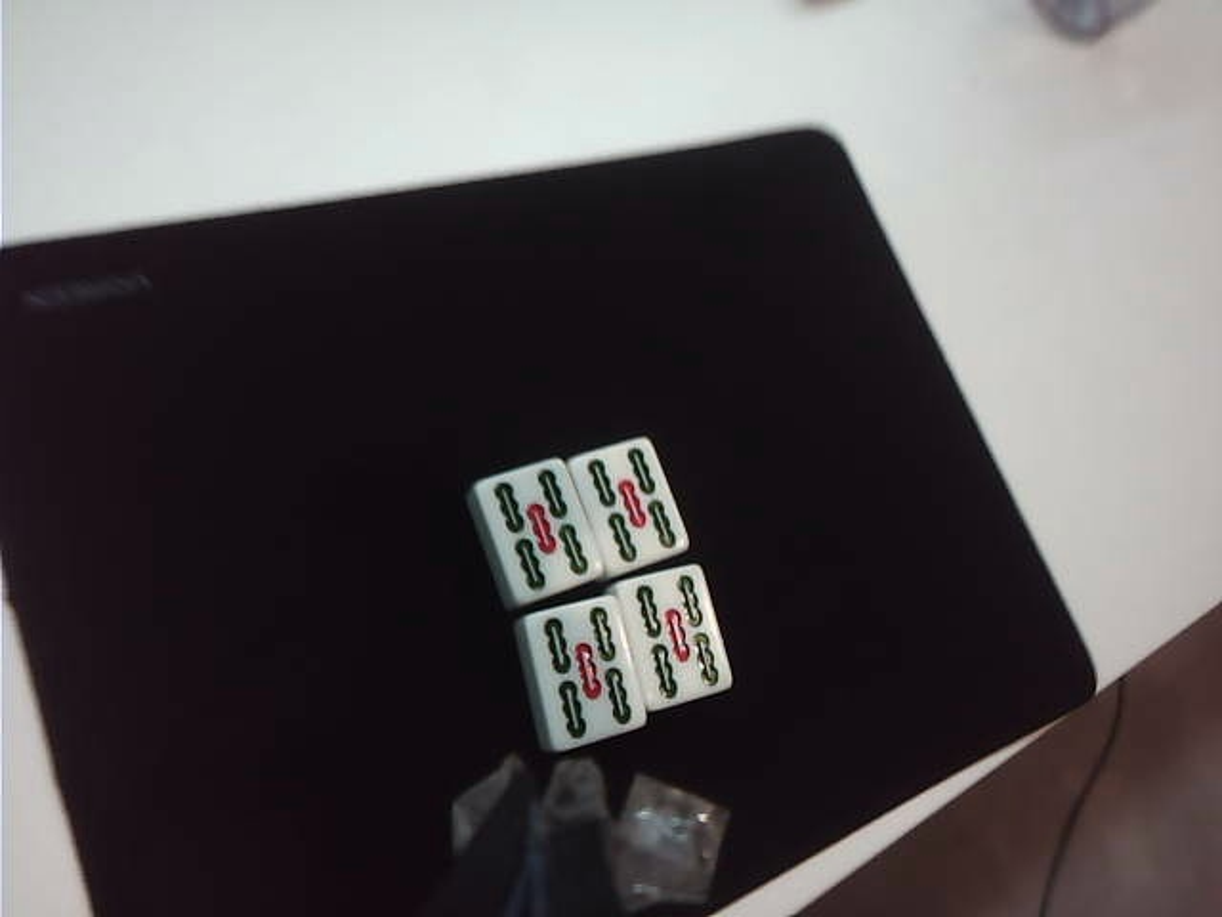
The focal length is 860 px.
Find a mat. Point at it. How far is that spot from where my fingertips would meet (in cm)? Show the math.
Where the fingertips would meet: pixel (542, 808), depth ≈ 9.5 cm
Mat: pixel (249, 574), depth ≈ 27.7 cm
Forward = object depth - fingertip depth = 27.7 - 9.5 = 18.2 cm
Right of the fingertips ≈ -11.1 cm
Down from the fingertips ≈ -0.2 cm
Straight-line distance = sqrt(forward^2 + right^2 + down^2) = sqrt(18.2^2 + (-11.1)^2 + (-0.2)^2) = 21.3 cm
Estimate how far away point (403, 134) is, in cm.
34.9
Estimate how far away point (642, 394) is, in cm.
34.4
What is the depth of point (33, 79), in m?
0.31
